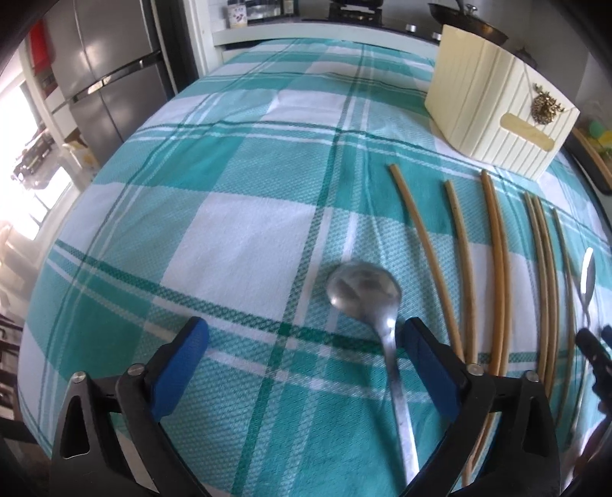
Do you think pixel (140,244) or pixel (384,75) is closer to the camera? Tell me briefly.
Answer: Between pixel (140,244) and pixel (384,75), the one that comes first in depth is pixel (140,244).
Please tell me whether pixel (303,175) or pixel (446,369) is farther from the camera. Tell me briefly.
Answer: Between pixel (303,175) and pixel (446,369), the one lying at greater depth is pixel (303,175).
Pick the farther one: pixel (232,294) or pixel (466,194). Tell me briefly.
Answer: Of pixel (232,294) and pixel (466,194), the one farther from the camera is pixel (466,194).
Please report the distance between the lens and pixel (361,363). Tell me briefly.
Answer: Pixel (361,363) has a depth from the camera of 10 cm.
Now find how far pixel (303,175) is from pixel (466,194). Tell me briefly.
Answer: The direct distance between pixel (466,194) and pixel (303,175) works out to 13 cm.
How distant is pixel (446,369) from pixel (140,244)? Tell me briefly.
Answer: The distance from pixel (140,244) to pixel (446,369) is 18 cm.
